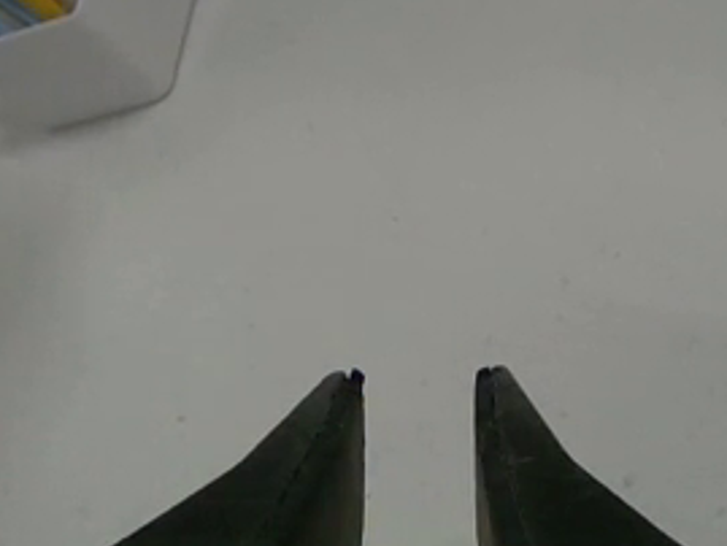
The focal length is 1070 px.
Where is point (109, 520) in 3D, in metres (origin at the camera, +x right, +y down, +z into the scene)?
(-0.103, 0.101, 0.450)

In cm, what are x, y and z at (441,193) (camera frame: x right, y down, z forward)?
(3.3, -3.4, 44.8)

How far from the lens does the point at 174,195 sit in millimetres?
529

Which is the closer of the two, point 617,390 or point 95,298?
point 617,390

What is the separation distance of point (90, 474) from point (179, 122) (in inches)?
7.32

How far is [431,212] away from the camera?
17.57 inches

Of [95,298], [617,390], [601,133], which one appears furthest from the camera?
[95,298]

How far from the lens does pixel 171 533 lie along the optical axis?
0.091m

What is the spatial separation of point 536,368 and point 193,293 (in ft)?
0.578

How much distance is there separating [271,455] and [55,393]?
41.5 centimetres

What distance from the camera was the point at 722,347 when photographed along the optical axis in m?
0.355

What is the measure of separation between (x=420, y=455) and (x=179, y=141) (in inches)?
9.19

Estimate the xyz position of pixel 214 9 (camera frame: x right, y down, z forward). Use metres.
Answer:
(-0.080, -0.144, 0.588)

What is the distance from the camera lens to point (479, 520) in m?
0.136

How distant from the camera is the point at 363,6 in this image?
20.85 inches

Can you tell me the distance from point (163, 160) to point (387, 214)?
14.6cm

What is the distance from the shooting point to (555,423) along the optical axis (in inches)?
14.66

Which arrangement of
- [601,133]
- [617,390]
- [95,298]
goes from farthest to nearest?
[95,298], [601,133], [617,390]

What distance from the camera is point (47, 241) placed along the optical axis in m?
0.560

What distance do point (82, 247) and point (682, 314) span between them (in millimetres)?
309

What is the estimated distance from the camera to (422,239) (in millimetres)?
441
